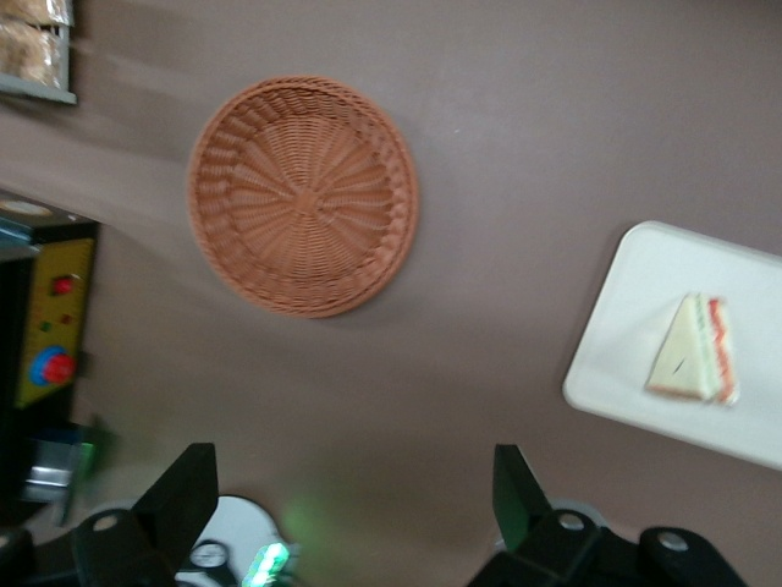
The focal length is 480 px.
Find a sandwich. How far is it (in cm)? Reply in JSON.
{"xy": [690, 355], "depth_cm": 59.1}
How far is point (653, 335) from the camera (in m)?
0.64
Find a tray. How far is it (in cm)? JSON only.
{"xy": [623, 332], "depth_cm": 63.8}
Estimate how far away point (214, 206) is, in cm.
62.4
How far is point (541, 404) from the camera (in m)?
0.67
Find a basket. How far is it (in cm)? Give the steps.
Location: (303, 197)
Edge pixels: (218, 111), (388, 281)
Size in the image = √((388 - 218)² + (281 - 111)²) = 240 px
True size ≈ 29.3 cm
Depth = focal length · true size / size in the image = 480 · 29.3 / 240 = 58.6 cm
